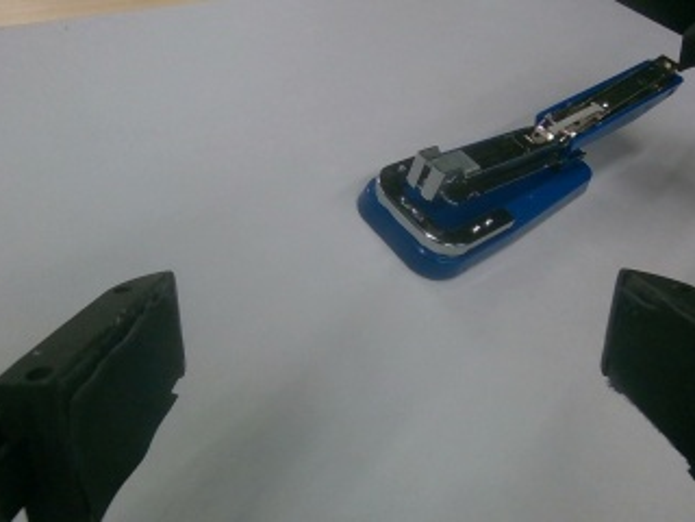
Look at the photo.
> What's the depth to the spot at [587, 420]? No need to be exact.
17 cm
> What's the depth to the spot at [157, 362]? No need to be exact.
8 cm
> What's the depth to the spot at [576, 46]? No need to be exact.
39 cm
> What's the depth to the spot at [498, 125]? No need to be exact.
29 cm
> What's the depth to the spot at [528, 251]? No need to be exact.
22 cm
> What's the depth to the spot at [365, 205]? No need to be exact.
21 cm
